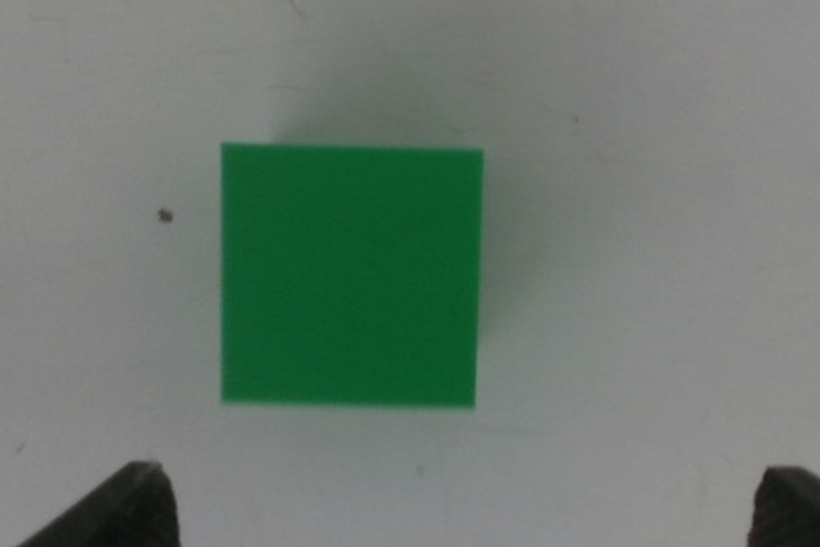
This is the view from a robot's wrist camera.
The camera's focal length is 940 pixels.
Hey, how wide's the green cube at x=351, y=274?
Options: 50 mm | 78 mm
50 mm
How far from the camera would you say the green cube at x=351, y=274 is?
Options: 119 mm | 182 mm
182 mm
